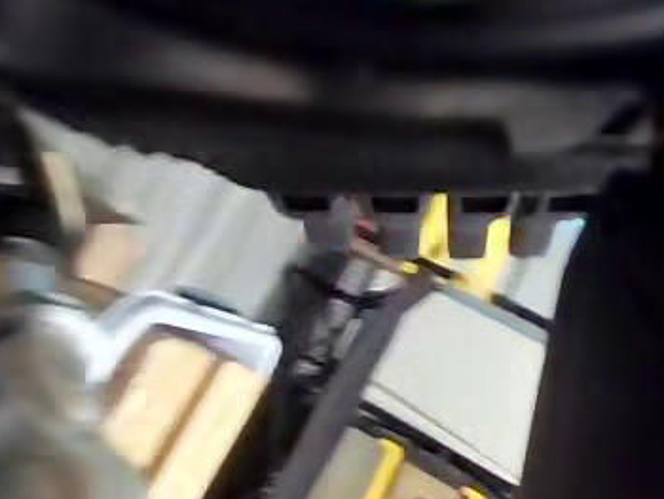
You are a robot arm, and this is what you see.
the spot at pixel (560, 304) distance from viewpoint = 7 cm
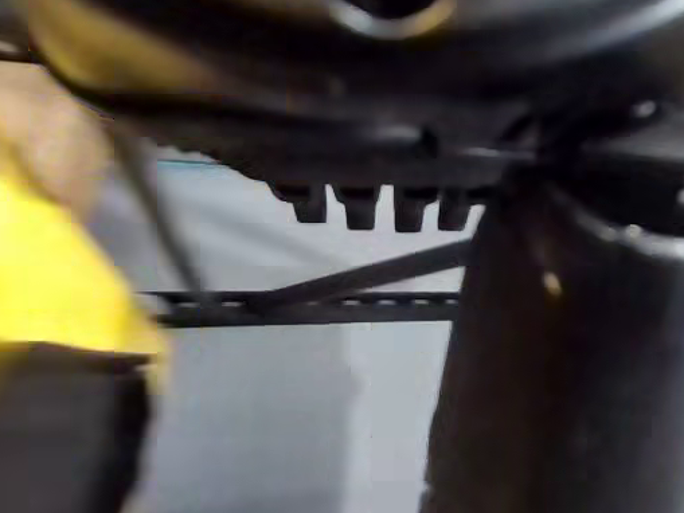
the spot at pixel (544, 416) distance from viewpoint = 5 cm
